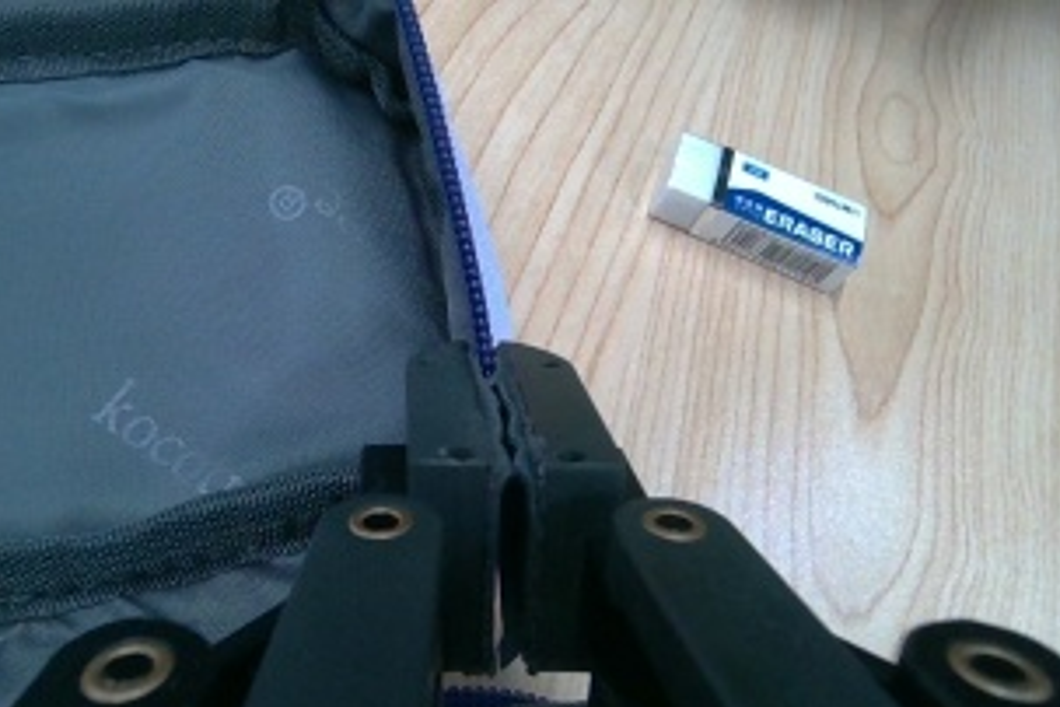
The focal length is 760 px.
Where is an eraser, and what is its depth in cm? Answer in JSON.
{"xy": [750, 208], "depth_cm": 15.5}
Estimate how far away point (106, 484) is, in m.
0.11
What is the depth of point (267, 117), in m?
0.14
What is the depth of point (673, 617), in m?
0.06
